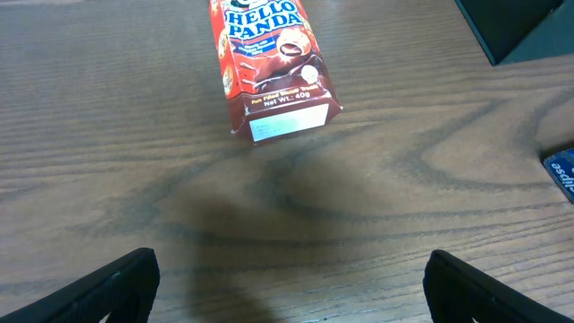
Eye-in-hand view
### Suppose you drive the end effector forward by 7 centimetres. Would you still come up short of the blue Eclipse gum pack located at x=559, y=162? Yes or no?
yes

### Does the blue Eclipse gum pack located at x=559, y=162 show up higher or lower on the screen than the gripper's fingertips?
higher

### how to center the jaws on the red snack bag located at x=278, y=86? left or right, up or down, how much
left by 0.6 centimetres / up by 3.2 centimetres

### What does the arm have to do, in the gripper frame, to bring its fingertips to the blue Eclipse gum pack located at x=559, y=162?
right by 20.1 centimetres / down by 2.3 centimetres / forward by 12.1 centimetres

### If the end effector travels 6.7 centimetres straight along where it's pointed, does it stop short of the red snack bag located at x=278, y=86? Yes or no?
yes

